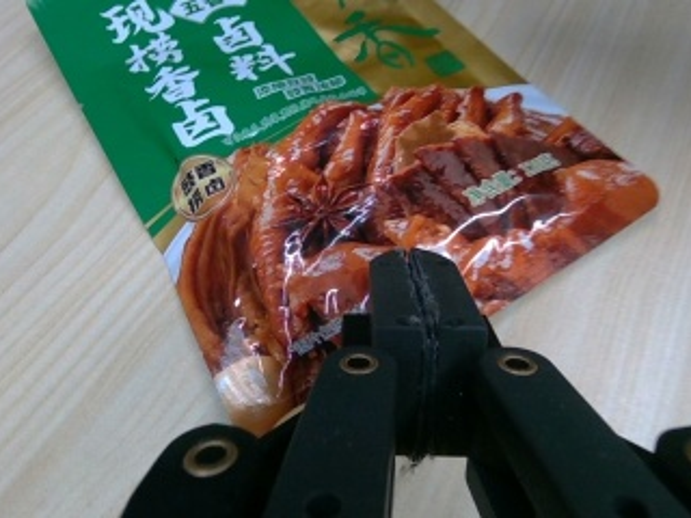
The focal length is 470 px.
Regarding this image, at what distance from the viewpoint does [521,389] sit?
6.4 centimetres

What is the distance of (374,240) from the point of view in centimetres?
15.1

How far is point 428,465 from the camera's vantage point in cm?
12.6

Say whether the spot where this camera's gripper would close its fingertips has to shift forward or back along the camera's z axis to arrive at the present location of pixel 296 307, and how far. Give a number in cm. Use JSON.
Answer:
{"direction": "forward", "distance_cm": 3.0}

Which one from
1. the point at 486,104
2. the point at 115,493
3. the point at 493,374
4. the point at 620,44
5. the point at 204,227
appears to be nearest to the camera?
the point at 493,374

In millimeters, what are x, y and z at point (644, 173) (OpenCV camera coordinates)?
(108, -31, 163)

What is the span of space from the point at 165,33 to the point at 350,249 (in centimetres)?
14.2

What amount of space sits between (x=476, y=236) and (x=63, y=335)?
0.137 m

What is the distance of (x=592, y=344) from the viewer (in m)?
0.142

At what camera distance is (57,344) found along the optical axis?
0.498ft

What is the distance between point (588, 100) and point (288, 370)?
0.535 ft

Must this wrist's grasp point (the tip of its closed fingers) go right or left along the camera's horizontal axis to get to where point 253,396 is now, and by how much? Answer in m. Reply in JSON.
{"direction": "left", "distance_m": 0.041}

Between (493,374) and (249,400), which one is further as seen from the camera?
(249,400)

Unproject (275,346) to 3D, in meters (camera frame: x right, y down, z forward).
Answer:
(-0.021, 0.026, 0.140)

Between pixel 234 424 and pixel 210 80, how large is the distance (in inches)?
5.35

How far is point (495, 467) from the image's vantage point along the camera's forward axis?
6.7 cm

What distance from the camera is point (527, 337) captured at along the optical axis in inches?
5.69

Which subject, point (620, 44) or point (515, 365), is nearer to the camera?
point (515, 365)

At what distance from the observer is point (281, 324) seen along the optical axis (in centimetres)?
14.2

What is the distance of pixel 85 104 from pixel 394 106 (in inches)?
4.90

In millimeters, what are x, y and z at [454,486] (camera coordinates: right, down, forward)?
(30, 62, 126)

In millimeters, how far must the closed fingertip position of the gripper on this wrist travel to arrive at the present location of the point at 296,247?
50

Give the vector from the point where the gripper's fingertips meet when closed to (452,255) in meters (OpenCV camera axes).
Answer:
(0.020, -0.009, 0.038)

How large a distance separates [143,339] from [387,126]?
11.2cm

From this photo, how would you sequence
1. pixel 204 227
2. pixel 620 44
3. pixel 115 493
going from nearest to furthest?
pixel 115 493, pixel 204 227, pixel 620 44

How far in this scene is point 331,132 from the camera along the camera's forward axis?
0.174 meters

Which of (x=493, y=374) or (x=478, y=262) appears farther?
(x=478, y=262)
